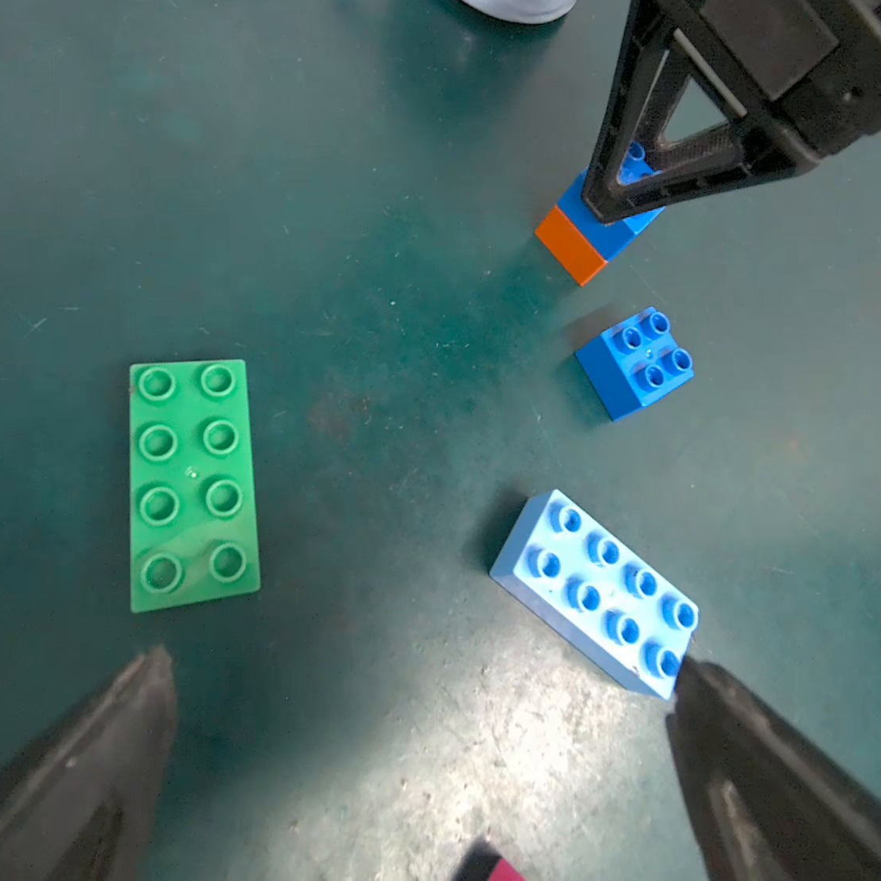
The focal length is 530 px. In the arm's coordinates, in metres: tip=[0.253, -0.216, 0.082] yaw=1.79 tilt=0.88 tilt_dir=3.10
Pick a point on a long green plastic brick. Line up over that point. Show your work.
Long green plastic brick: pixel (193, 521)
Going straight down, the gripper lands at: (355, 665)
Offset right in the picture ≈ -0.049 m
Offset up in the picture ≈ 0.036 m
Picture right, in the arm's axes = (cos(yaw), sin(yaw)) = (cos(1.79), sin(1.79)) = (-0.217, 0.976)
Picture up, in the arm's axes = (-sin(yaw), cos(yaw)) = (-0.976, -0.217)
Move = offset right × picture right + offset up × picture up = -0.049 × (-0.217, 0.976) + 0.036 × (-0.976, -0.217) = (-0.025, -0.056) m
Goal = tip + move = (0.253, -0.216) + (-0.025, -0.056) = (0.228, -0.272) m
Distance to move = √((-0.025)² + (-0.056)²) = 0.061 m
Lined up already (within 0.02 m)? 0.061 ≥ 0.02, so no
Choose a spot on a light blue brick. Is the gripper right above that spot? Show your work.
Light blue brick: pixel (565, 568)
Going straight down, the gripper lands at: (355, 665)
Offset right in the picture ≈ 0.062 m
Offset up in the picture ≈ 0.026 m
Picture right, in the arm's axes = (cos(yaw), sin(yaw)) = (cos(1.79), sin(1.79)) = (-0.217, 0.976)
Picture up, in the arm's axes = (-sin(yaw), cos(yaw)) = (-0.976, -0.217)
Move = offset right × picture right + offset up × picture up = 0.062 × (-0.217, 0.976) + 0.026 × (-0.976, -0.217) = (-0.039, 0.055) m
Goal = tip + move = (0.253, -0.216) + (-0.039, 0.055) = (0.214, -0.161) m
Distance to move = √((-0.039)² + 0.055²) = 0.067 m
Lined up (within 0.02 m)? 0.067 ≥ 0.02, so no
